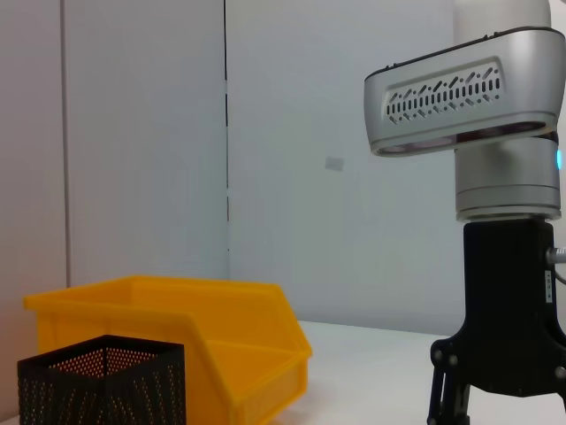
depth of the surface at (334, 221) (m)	0.876
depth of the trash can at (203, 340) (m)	0.381
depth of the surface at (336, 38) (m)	0.868
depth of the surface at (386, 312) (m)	0.849
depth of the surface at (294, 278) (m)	0.910
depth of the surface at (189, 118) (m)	0.826
